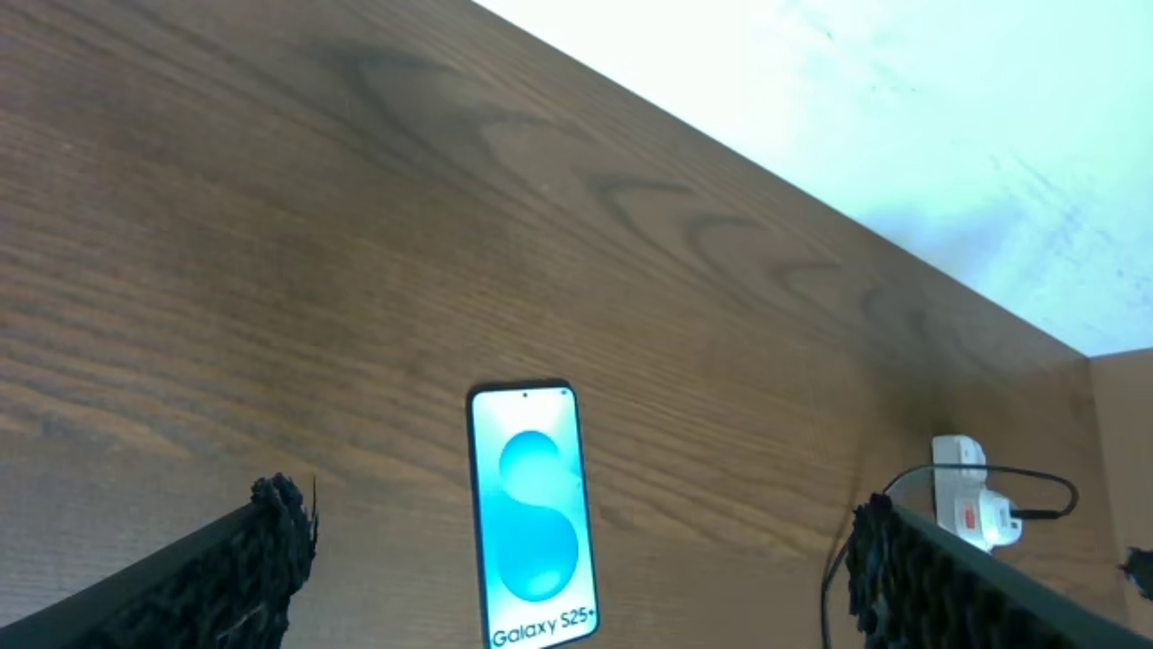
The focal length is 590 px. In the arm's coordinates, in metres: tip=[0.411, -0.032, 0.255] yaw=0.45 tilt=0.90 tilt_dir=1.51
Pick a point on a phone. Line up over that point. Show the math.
Phone: pixel (530, 494)
Spot straight below the gripper: (315, 511)
Offset right in the picture ~ 0.122 m
Offset up in the picture ~ 0.011 m
Picture right, in the arm's axes = (cos(yaw), sin(yaw)) = (cos(0.45), sin(0.45)) = (0.900, 0.435)
Picture up, in the arm's axes = (-sin(yaw), cos(yaw)) = (-0.435, 0.900)
Move = offset right * picture right + offset up * picture up = 0.122 * (0.900, 0.435) + 0.011 * (-0.435, 0.900) = (0.105, 0.063) m
Goal = tip + move = (0.411, -0.032) + (0.105, 0.063) = (0.516, 0.031) m
Distance to move = sqrt(0.105**2 + 0.063**2) = 0.122 m
Already lined up (within 0.02 m)? 0.122 >= 0.02, so no
